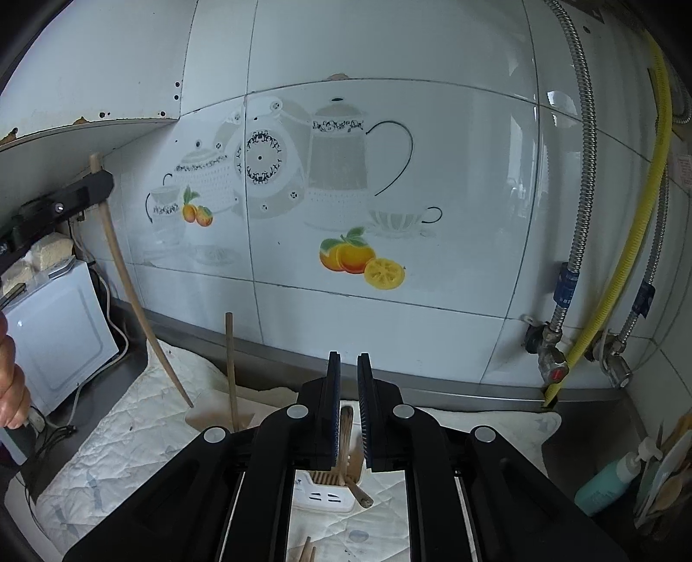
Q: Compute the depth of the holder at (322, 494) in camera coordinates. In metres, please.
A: 0.225 m
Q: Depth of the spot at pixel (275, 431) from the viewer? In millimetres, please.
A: 68 mm
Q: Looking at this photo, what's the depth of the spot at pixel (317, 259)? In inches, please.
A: 12.2 in
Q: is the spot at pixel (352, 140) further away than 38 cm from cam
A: no
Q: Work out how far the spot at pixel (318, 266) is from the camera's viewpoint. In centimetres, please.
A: 31.5 cm
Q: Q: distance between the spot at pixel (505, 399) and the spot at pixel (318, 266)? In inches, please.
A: 12.3 in
